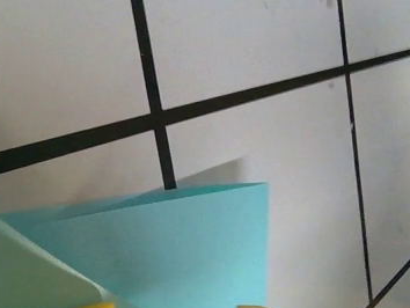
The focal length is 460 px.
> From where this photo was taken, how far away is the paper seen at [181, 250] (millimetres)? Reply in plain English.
The range from the camera to the paper seen at [181, 250] is 112 millimetres.
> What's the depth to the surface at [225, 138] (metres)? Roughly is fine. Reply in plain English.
The surface at [225, 138] lies at roughly 0.13 metres from the camera.
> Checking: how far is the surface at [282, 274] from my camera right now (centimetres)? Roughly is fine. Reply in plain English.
The z-distance from the camera to the surface at [282, 274] is 15 centimetres.
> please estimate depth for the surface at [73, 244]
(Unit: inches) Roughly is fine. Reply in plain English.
From the lens, the surface at [73, 244] is about 4 inches away.
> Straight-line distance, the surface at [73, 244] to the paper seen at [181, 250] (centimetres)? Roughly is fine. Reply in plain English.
The distance of the surface at [73, 244] from the paper seen at [181, 250] is about 3 centimetres.
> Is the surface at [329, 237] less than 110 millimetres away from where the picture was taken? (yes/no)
No
